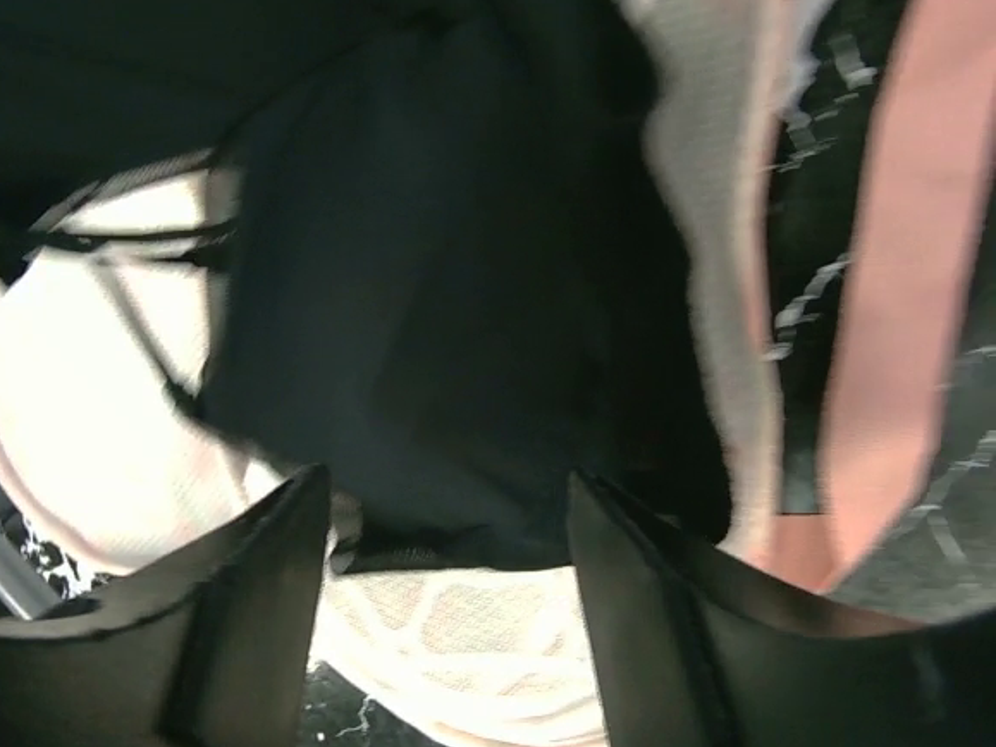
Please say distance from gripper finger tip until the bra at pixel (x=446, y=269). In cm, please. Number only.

5.2

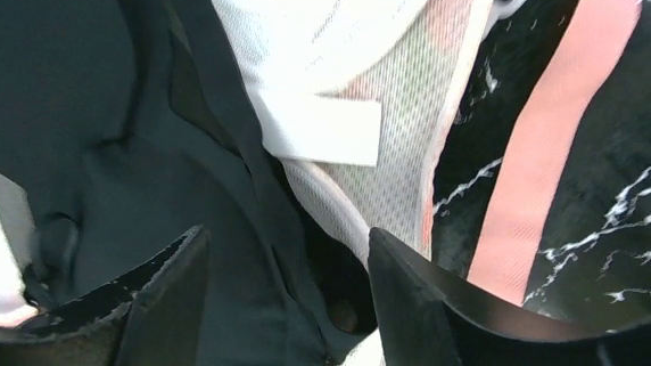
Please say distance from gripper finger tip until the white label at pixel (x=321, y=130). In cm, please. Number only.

4.2

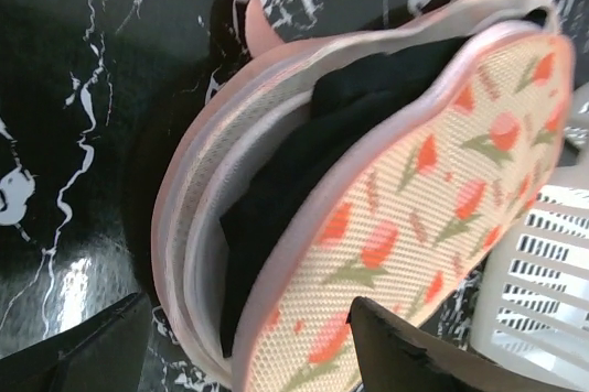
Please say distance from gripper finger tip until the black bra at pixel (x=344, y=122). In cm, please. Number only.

8.2

